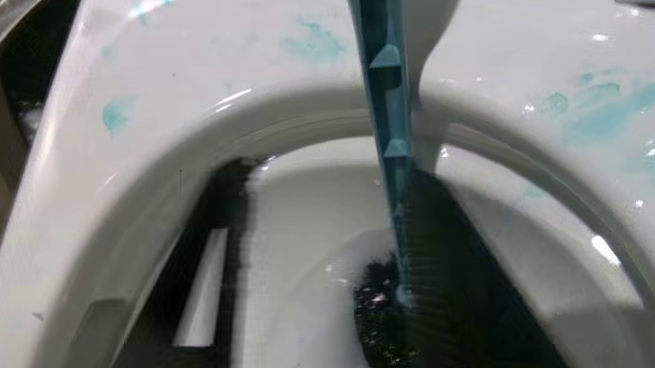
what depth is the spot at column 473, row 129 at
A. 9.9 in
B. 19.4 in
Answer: A. 9.9 in
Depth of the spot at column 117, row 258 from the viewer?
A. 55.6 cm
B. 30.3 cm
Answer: B. 30.3 cm
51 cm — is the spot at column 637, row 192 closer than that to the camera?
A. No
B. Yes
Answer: B. Yes
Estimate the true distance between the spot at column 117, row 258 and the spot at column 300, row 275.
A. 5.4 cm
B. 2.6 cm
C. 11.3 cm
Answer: C. 11.3 cm
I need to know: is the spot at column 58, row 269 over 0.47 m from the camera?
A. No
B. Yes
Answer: A. No
